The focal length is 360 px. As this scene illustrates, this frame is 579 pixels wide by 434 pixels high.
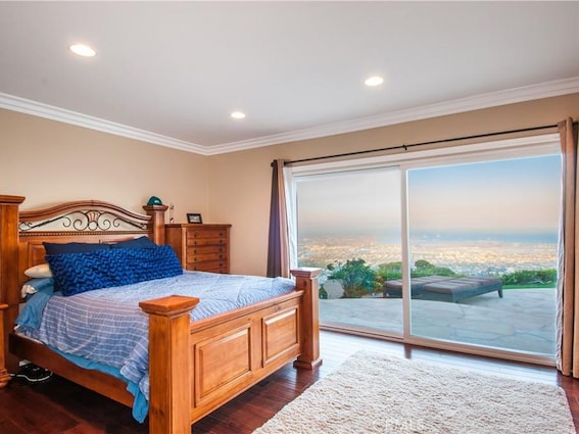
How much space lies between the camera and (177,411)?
6.45 feet

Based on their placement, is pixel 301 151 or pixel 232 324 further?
pixel 301 151

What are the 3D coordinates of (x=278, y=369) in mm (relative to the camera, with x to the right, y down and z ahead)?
(-97, 1294, 3042)

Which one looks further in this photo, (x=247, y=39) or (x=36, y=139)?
(x=36, y=139)

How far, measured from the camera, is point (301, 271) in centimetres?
340

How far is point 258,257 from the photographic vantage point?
4953mm

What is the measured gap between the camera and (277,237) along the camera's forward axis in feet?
15.2

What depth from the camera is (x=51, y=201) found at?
3.61 meters

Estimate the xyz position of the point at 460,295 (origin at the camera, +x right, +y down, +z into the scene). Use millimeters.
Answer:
(1818, 839, 3838)

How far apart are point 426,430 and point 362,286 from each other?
228cm

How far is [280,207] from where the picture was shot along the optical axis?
4628 mm

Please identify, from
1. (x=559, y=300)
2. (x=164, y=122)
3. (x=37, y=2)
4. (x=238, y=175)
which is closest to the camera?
(x=37, y=2)

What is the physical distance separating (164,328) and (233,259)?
3268 mm

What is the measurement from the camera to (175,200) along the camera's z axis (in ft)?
16.3

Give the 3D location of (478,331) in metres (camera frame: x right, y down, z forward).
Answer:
(1.95, 1.18, 3.72)

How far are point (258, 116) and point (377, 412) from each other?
3.03m

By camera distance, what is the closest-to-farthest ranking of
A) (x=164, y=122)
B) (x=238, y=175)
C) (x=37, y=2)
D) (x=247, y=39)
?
(x=37, y=2) < (x=247, y=39) < (x=164, y=122) < (x=238, y=175)

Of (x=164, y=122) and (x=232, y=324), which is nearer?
(x=232, y=324)

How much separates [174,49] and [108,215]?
2.39 meters

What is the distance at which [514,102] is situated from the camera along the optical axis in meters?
3.39

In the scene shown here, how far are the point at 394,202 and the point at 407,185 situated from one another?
0.85 ft

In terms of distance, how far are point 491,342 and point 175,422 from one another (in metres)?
3.13

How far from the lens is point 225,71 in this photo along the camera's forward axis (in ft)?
9.23
